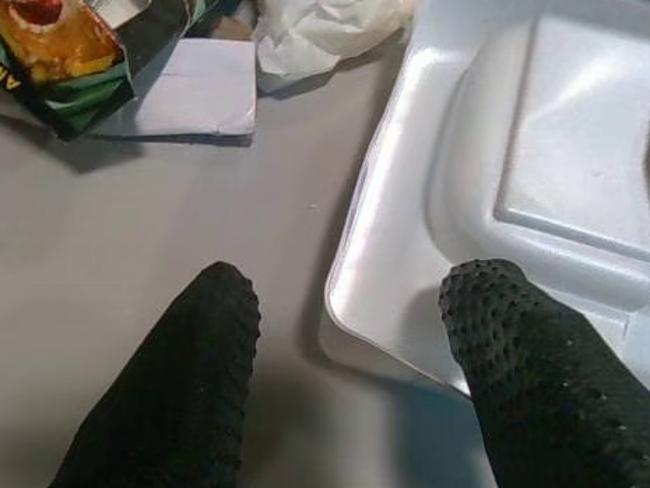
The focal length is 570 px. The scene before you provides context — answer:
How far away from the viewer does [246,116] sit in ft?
0.522

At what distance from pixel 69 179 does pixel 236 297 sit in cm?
9.2

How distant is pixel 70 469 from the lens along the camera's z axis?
0.061 metres

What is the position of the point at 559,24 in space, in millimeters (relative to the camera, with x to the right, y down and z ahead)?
(58, -55, 143)

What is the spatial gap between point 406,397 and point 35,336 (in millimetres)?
92

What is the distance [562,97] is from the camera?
5.16 inches

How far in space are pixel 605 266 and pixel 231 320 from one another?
0.255 ft

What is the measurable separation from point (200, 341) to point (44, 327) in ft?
0.269

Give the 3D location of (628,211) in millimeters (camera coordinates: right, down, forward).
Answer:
(62, -7, 119)

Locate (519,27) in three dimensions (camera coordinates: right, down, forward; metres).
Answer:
(0.049, -0.055, 0.146)

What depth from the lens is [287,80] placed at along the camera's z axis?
0.168 m

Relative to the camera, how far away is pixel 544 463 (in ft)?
0.223

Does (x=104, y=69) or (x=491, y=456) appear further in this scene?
(x=104, y=69)

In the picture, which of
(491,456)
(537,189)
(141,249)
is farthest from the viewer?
(141,249)

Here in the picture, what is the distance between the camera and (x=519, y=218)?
0.118m

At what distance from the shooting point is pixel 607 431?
62 mm

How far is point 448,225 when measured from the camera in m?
0.132

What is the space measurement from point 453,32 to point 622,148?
0.188 ft

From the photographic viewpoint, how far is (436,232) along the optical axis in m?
0.136

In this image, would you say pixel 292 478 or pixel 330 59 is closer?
pixel 292 478

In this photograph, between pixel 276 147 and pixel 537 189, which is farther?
pixel 276 147

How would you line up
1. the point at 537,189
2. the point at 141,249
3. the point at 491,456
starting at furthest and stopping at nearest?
the point at 141,249
the point at 537,189
the point at 491,456

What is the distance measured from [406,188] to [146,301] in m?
0.073
